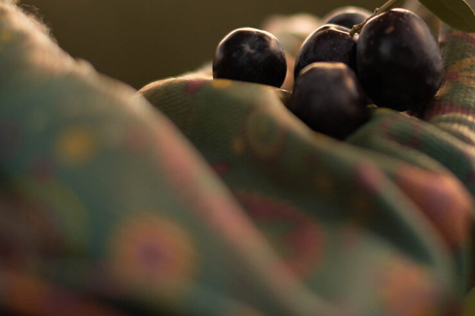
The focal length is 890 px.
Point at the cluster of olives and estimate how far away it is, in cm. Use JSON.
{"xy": [342, 66], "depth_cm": 18.5}
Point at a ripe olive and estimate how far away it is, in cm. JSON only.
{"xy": [399, 60], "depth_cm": 18.8}
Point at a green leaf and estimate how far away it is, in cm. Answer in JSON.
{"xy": [445, 6], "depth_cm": 20.9}
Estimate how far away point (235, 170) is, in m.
0.17
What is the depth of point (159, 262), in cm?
13.5
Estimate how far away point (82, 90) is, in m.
0.15
